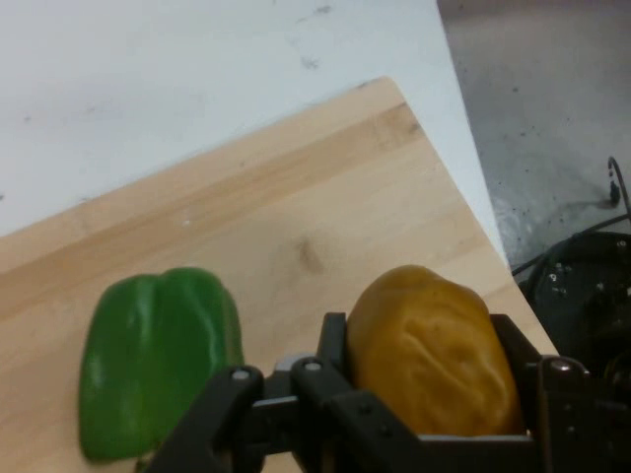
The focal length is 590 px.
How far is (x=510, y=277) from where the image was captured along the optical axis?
0.332 metres

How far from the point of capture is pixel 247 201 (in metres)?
0.343

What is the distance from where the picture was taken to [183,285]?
266mm

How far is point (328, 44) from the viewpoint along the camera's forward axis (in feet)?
1.293

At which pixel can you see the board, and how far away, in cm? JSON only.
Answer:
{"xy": [296, 196], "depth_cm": 34.5}

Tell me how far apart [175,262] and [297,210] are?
0.074m

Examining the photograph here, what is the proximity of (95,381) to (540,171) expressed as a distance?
1242mm

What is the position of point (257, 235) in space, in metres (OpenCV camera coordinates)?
(-0.033, 0.000, 0.336)

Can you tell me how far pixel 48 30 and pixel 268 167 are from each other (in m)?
0.177

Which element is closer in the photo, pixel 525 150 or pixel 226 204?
pixel 226 204

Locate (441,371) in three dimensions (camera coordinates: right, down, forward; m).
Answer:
(0.029, 0.031, 0.138)

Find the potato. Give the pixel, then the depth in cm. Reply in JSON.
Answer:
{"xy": [434, 346], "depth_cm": 14.3}

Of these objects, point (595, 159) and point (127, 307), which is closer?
point (127, 307)

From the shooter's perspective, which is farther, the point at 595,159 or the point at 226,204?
the point at 595,159

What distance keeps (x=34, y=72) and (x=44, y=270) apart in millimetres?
136

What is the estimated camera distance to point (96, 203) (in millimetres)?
341

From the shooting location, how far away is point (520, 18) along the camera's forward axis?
4.765ft

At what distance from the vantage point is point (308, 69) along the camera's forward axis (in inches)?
15.27

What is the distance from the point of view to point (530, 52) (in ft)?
4.667
